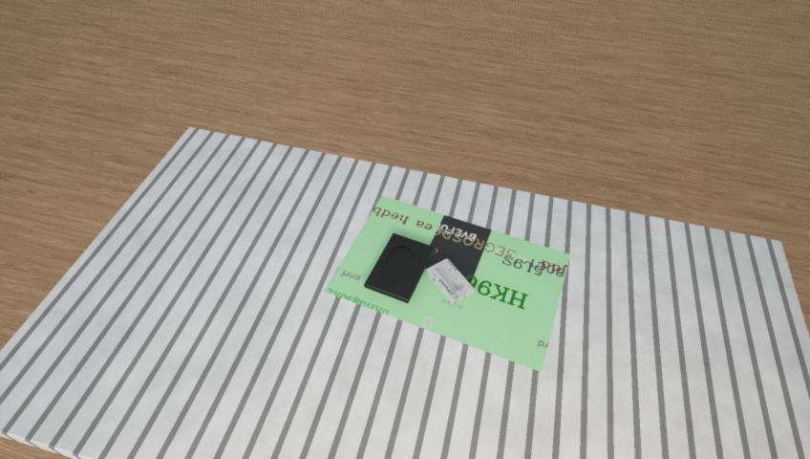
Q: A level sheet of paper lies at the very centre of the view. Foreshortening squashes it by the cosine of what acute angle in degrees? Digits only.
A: 40
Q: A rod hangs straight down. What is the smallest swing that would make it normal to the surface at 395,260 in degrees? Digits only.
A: 0
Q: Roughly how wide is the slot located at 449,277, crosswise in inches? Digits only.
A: 0.7
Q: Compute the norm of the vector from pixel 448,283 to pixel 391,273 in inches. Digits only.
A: 3.4
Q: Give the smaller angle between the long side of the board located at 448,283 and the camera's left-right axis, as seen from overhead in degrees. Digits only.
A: 57
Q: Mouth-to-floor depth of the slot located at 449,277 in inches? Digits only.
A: 0.2
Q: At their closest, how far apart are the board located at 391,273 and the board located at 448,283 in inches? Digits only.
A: 0.2
